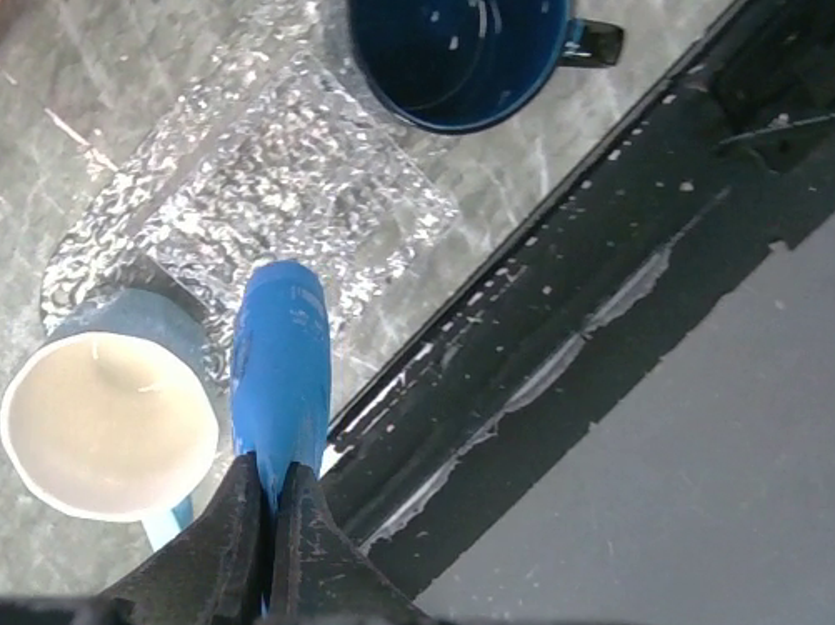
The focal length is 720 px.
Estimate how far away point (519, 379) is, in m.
0.422
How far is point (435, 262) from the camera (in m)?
0.393
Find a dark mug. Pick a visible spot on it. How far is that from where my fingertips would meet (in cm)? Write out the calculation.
Where the fingertips would meet: at (282, 475), depth ~ 14.9 cm
Dark mug: at (462, 49), depth ~ 34.4 cm
Ahead = object depth - fingertip depth = 34.4 - 14.9 = 19.5 cm
Right of the fingertips ~ 7.9 cm
Down from the fingertips ~ -18.2 cm
Straight-line distance = sqrt(ahead**2 + right**2 + down**2) = sqrt(19.5**2 + 7.9**2 + (-18.2)**2) = 27.8 cm
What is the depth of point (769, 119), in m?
0.376
